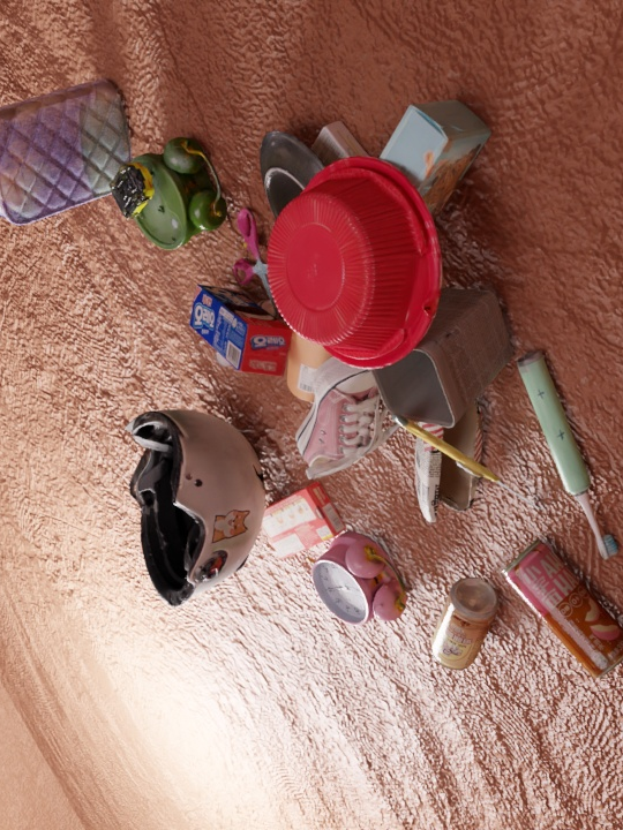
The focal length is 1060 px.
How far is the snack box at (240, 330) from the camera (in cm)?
122.4
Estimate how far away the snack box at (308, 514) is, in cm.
142.8
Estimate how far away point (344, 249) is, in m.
0.915
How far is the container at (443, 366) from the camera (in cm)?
101.6
